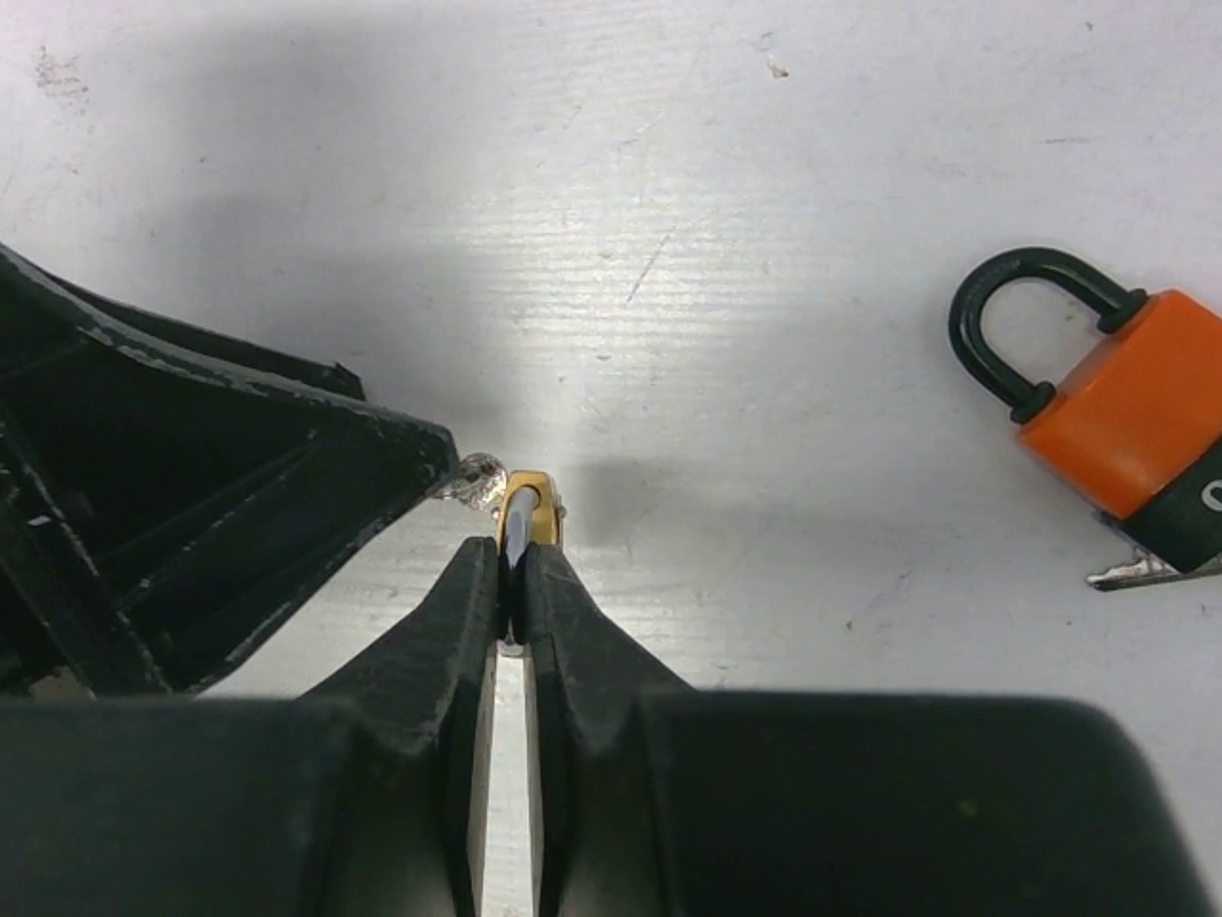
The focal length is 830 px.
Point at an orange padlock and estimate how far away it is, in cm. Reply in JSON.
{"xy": [1188, 428], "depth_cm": 16.4}
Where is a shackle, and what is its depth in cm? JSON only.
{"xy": [1053, 266], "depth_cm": 17.7}
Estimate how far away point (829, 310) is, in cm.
19.9
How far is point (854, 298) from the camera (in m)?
0.197
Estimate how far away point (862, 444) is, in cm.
20.1
